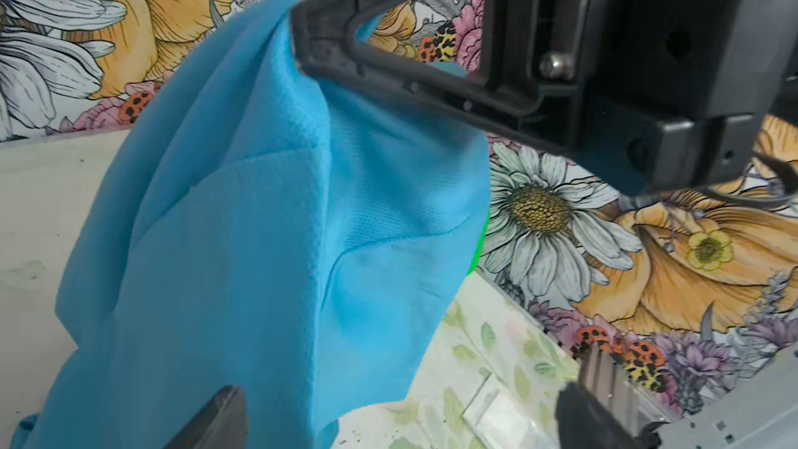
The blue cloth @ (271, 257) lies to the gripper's left.
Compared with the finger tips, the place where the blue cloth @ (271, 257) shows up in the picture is higher.
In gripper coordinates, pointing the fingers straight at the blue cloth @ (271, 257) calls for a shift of 3.5 centimeters to the left and 2.1 centimeters up.
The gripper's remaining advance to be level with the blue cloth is 2.5 centimeters.
